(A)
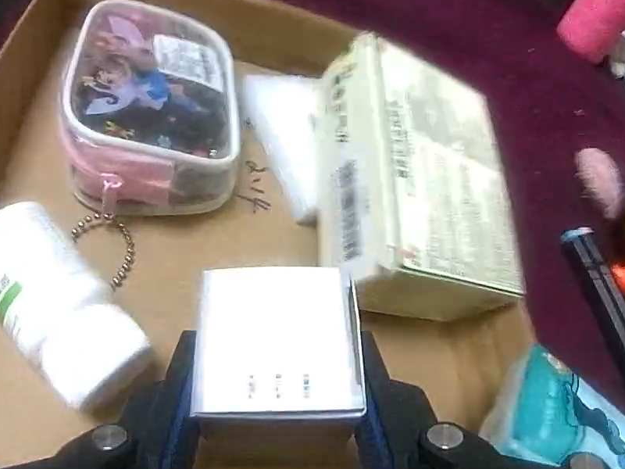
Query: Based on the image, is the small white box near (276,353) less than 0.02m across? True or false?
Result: false
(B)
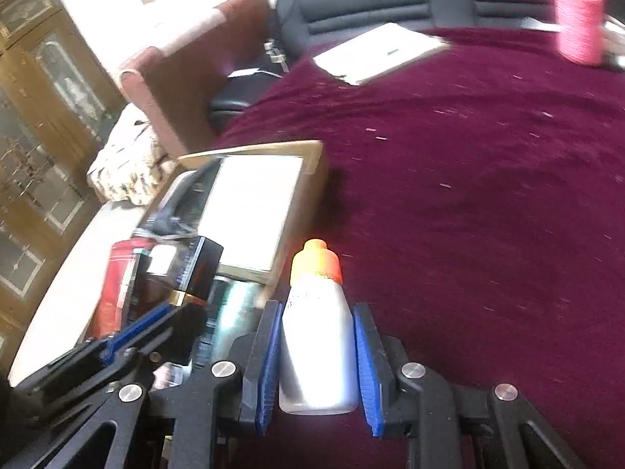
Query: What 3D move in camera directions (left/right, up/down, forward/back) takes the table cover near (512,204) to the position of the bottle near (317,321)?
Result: 0.165m left; 0.051m down; 0.122m back
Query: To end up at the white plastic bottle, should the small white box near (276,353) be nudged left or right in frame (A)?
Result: left
